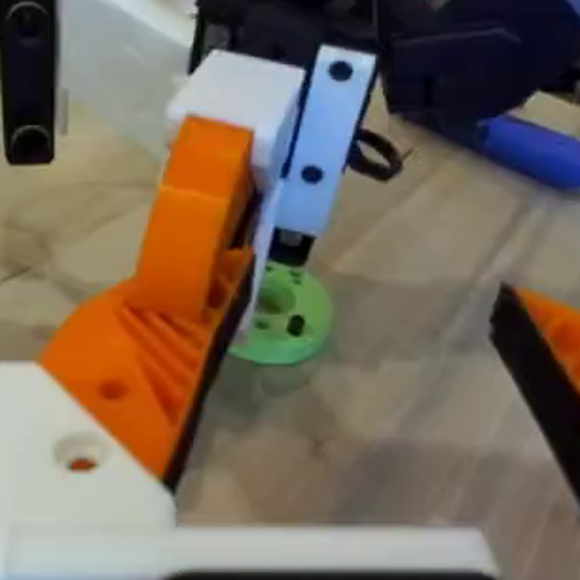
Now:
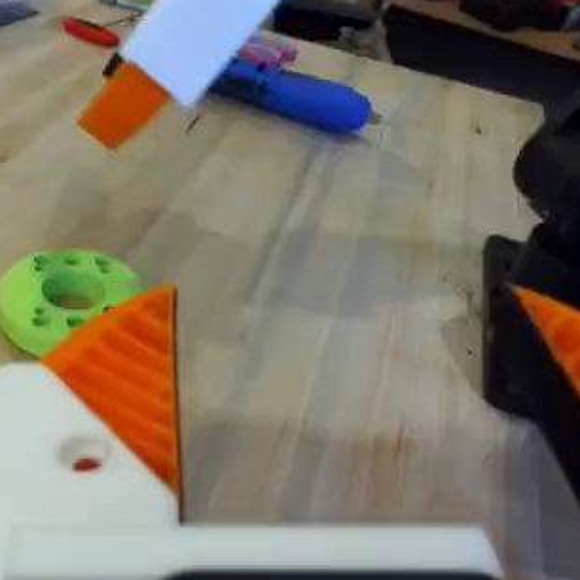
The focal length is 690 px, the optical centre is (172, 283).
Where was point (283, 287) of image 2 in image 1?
[475, 331]
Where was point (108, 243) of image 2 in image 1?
hidden
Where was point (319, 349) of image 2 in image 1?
[505, 401]
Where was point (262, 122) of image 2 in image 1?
[477, 164]
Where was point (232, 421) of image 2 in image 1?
[401, 450]
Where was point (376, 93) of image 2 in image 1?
out of view
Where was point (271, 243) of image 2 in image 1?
[469, 286]
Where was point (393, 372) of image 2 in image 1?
out of view
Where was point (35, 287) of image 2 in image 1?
hidden
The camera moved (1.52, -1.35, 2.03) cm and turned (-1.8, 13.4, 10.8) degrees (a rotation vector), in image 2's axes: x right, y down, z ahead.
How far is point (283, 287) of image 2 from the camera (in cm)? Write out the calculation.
In image 1: (475, 331)
Lens distortion: small
With the camera's turn undone = (475, 331) rotated by (1.8, -13.4, -10.8) degrees = (300, 268)
Parallax in y = 268 − 287 = -19 px
Pixels from centre = 268 − 283 = -15 px
Depth = (focal length × move down − pixels from centre × move ahead) / parallax = (690 × (-1.35) − (-15) × 2.03) / (-19) = (-931.5 − (-30.45)) / (-19) = -901.05 / (-19) = 47.4 cm
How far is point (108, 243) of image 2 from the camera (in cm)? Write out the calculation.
In image 1: hidden, so can't triangulate
Estimated depth ≈ 49.0 cm
